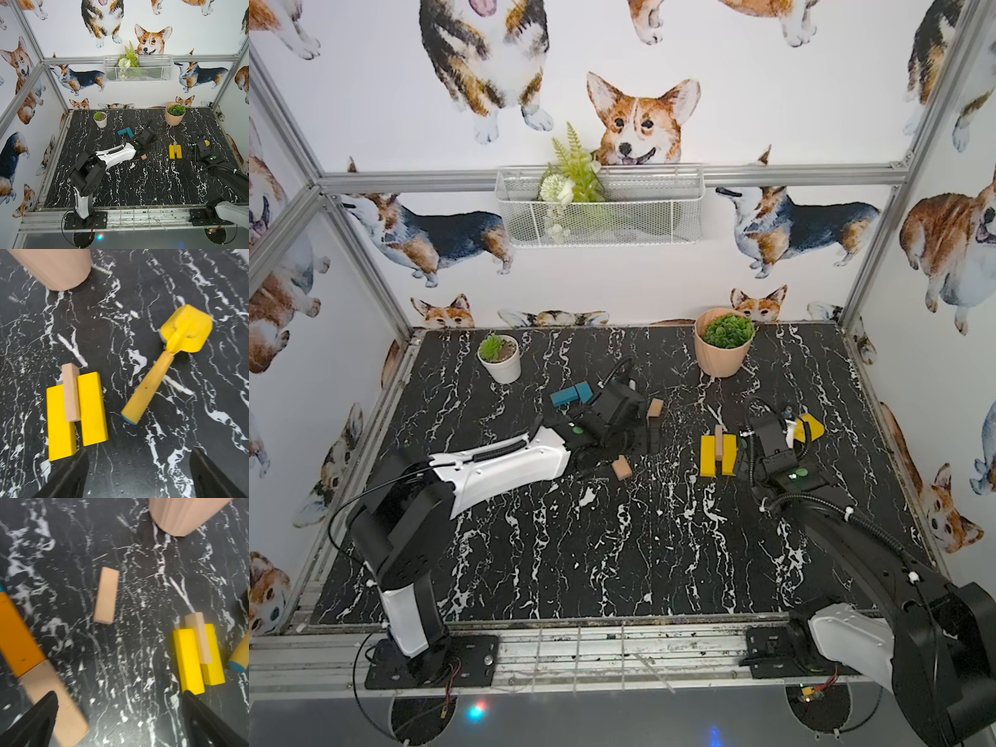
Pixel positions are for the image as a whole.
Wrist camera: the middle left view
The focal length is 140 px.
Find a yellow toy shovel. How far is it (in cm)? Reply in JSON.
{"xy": [162, 369], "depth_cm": 18.8}
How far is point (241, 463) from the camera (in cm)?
17.8
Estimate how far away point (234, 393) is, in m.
0.201
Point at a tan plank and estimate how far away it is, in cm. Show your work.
Location: (71, 393)
Endpoints: (70, 363), (74, 421)
Span in pixels = √((74 - 70)² + (421 - 363)²) = 58 px
Physical span ≈ 7.6 cm
Distance from the camera = focal length · physical span / span in pixels = 140 · 7.6 / 58 = 18.3 cm
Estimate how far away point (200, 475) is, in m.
0.087
